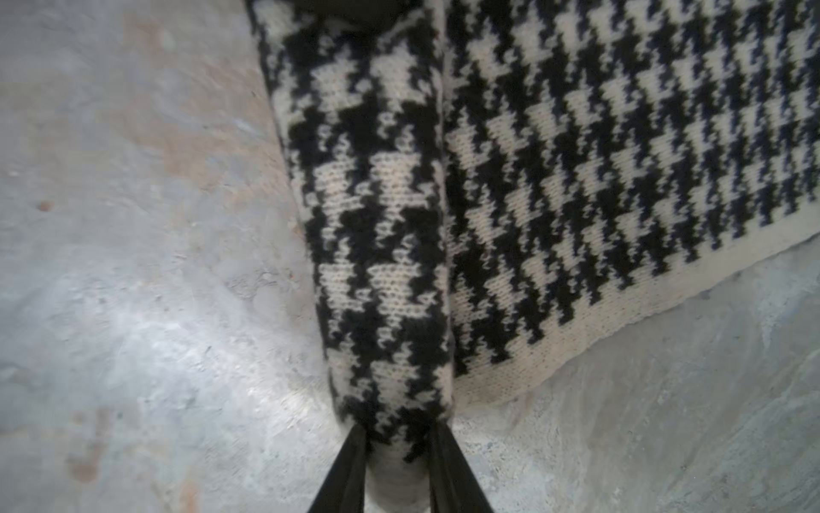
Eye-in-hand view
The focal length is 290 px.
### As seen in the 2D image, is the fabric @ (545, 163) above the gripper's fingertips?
Yes.

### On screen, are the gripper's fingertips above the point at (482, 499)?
Yes.

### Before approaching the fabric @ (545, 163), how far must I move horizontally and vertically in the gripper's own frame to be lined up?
Go 67 millimetres right and 69 millimetres up.

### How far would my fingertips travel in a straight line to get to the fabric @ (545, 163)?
It's 124 millimetres.

